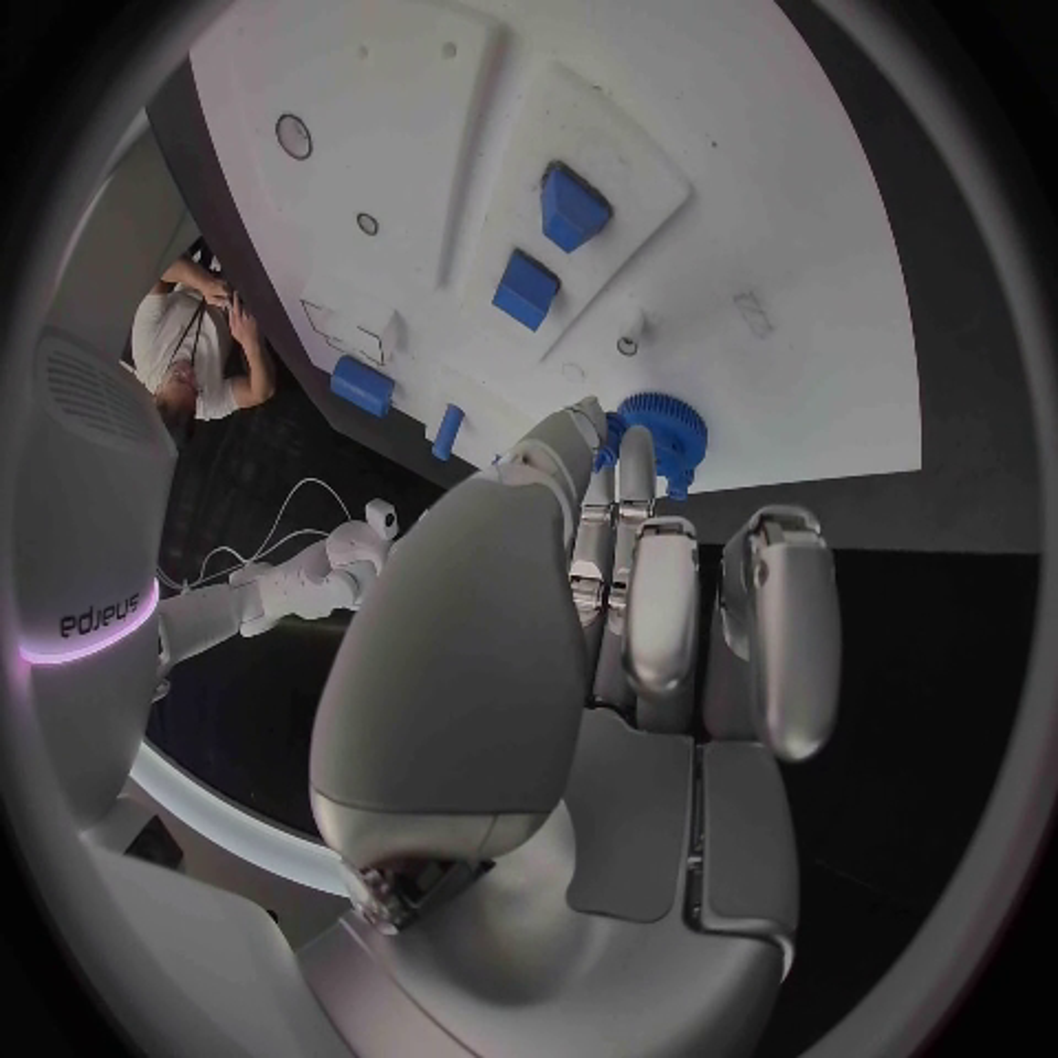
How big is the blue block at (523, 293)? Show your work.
Actual size ≈ 2.1 cm
Endpoints: (511, 314), (540, 265)
Size in the image = √((540 - 511)² + (314 - 265)²) = 57 px
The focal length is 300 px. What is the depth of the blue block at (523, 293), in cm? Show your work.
Distance = focal length · actual size / size in the image = 300 · 2.1 / 57 = 11.1 cm
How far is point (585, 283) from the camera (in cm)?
10.3
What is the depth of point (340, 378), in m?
0.238
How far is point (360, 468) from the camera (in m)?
1.189
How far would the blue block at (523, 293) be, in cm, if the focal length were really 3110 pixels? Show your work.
Distance = focal length · actual size / size in the image = 3110 · 2.1 / 57 = 114.6 cm
